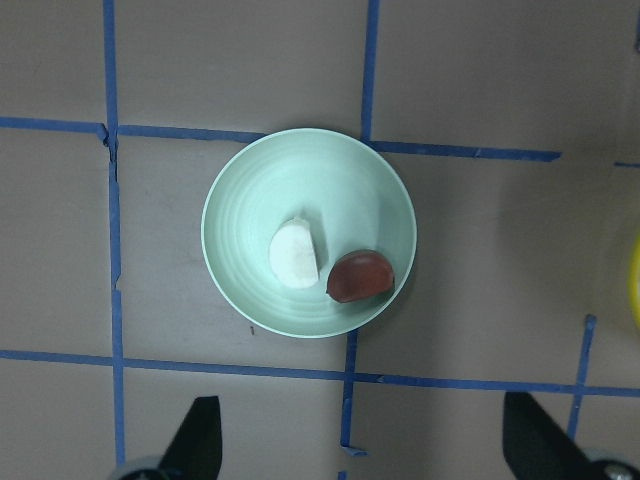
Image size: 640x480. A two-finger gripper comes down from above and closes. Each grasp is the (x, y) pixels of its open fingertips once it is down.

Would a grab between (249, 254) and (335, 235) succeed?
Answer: Yes

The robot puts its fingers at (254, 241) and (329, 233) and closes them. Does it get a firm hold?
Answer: Yes

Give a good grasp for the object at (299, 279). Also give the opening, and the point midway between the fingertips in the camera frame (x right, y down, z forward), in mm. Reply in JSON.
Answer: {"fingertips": [[261, 256], [325, 243]], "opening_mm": 64, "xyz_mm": [-29, 8, 456]}

